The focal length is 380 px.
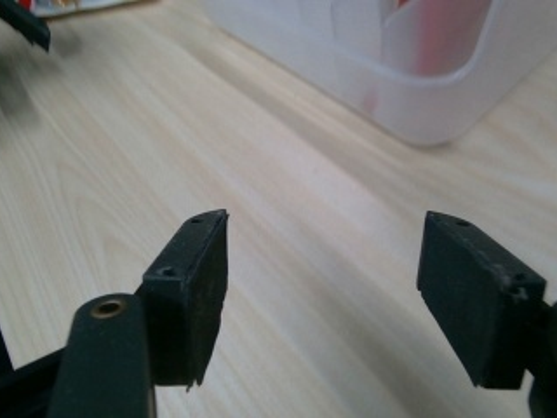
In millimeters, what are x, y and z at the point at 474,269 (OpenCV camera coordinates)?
(40, 12, 77)

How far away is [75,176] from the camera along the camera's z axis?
24.5 centimetres

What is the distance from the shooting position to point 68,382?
5.0 centimetres

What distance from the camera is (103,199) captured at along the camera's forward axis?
0.228 metres

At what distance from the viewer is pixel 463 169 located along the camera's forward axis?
0.571 feet

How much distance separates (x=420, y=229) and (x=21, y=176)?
258mm

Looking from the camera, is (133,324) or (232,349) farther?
(232,349)

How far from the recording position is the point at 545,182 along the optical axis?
6.35 inches

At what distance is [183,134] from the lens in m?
0.236

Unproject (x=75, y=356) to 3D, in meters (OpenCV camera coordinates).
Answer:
(-0.029, 0.021, 0.055)

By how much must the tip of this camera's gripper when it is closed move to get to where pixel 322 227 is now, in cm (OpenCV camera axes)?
(1.0, 0.2, 6.7)

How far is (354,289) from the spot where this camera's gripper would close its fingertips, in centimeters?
6.0

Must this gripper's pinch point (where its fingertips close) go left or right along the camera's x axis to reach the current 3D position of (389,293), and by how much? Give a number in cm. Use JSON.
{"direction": "right", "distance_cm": 3.5}

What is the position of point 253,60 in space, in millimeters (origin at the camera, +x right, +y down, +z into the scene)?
(-17, -100, 253)

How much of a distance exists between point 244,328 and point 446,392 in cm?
8.3

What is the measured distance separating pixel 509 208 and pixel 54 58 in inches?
14.31

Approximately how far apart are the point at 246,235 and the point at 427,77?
0.350 feet

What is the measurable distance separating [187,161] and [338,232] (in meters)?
0.103

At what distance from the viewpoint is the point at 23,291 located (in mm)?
209

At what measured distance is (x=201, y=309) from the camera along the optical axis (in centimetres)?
7.6

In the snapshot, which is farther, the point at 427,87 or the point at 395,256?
the point at 395,256

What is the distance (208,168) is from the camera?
21.7 cm

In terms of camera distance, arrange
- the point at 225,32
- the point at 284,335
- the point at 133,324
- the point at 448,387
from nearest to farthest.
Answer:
the point at 133,324, the point at 448,387, the point at 284,335, the point at 225,32

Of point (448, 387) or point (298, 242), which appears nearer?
point (448, 387)

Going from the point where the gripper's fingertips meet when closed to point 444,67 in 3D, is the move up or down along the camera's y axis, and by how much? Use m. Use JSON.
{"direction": "up", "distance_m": 0.059}

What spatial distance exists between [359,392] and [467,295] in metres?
0.080

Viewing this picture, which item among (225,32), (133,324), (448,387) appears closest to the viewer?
(133,324)
